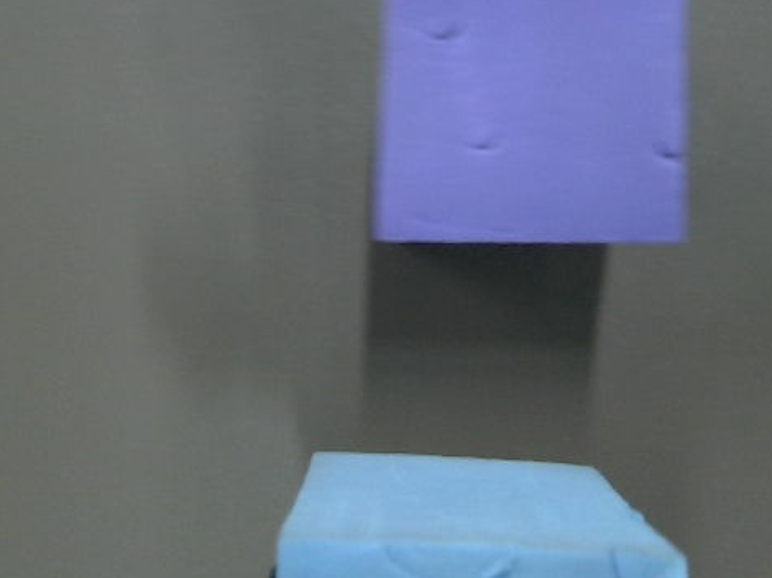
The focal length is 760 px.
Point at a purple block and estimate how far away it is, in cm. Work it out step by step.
Pixel: (533, 66)
Edge pixels: (381, 97), (684, 97)
Size in pixels = 684 - 381 = 303 px
Real size: about 6.1 cm
Depth = focal length * real size / size in pixels = 760 * 6.1 / 303 = 15.3 cm
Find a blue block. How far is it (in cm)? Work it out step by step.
Pixel: (376, 518)
Edge pixels: (288, 518), (643, 518)
Size in pixels = 643 - 288 = 355 px
Real size: about 6.3 cm
Depth = focal length * real size / size in pixels = 760 * 6.3 / 355 = 13.5 cm
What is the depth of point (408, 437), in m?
0.208
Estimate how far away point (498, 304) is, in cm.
20.9
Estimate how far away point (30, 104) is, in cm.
21.9
